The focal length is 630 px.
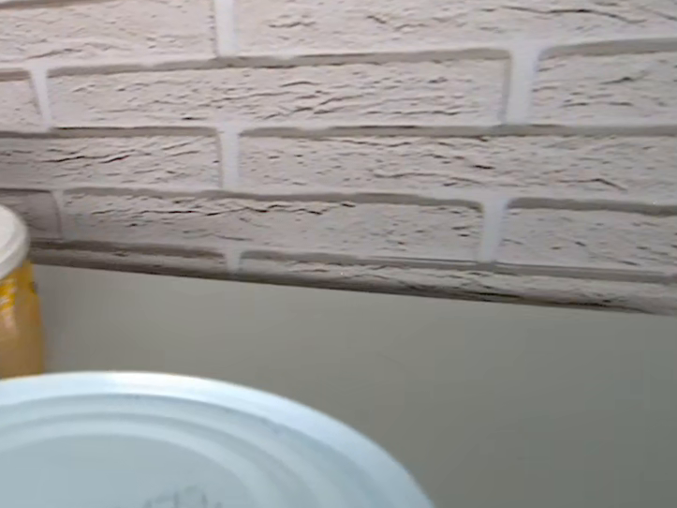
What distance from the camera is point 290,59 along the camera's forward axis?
1.365ft

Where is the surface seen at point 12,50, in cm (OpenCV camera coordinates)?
(-22.8, -13.7, 40.2)

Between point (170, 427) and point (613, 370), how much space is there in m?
0.263

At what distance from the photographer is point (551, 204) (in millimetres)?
472

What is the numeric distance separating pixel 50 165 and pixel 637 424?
371 mm

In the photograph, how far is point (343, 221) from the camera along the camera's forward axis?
0.476 metres

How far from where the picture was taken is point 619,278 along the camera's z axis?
497 mm

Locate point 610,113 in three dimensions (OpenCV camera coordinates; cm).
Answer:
(14.5, -7.9, 44.2)

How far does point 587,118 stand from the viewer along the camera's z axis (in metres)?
0.442

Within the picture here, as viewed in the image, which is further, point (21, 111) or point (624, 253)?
point (624, 253)

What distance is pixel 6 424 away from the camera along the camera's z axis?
8.9 centimetres

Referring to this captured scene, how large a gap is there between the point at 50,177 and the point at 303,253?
0.661ft

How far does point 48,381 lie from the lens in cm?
9.9

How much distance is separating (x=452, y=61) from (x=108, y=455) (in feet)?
1.222

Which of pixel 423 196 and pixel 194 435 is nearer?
pixel 194 435

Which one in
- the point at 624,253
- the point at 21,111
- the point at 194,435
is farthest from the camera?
the point at 624,253

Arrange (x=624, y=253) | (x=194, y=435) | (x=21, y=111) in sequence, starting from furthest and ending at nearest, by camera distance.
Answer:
(x=624, y=253), (x=21, y=111), (x=194, y=435)

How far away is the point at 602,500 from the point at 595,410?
43 mm

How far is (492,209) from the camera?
472 mm

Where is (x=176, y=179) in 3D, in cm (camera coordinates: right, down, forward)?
(-11.7, -5.0, 45.8)

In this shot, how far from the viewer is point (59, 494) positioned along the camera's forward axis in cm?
8.0

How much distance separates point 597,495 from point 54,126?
367 millimetres

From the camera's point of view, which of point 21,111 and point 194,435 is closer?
point 194,435
